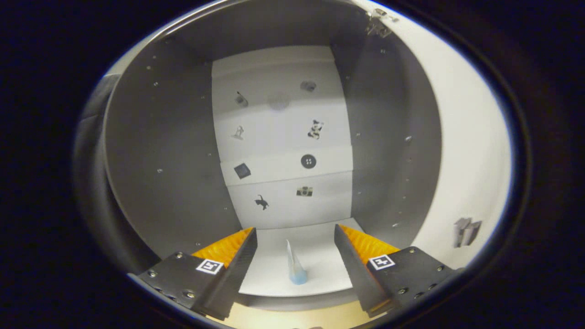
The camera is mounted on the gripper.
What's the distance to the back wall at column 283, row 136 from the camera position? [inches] Roughly 14.2 in
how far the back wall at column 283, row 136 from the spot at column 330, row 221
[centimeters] Roughly 29.3 cm
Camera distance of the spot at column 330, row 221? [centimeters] Roughly 39.4 cm
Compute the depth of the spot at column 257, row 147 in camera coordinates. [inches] Roughly 14.3 in
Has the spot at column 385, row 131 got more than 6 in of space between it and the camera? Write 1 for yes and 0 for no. 1
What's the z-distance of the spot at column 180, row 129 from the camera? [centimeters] Roughly 20.9 cm
